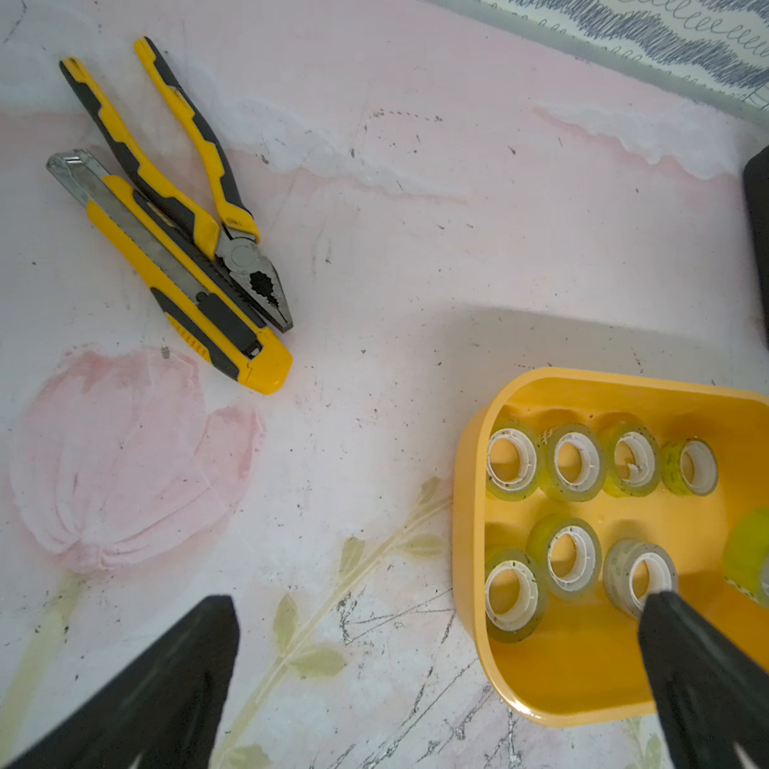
left shift needed to align gripper with the tape roll at 633,554? Format: JSON
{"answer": false}
Distance the end effector must still advance to come level with the tape roll at 633,554, in mm? Format: JSON
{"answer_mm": 144}
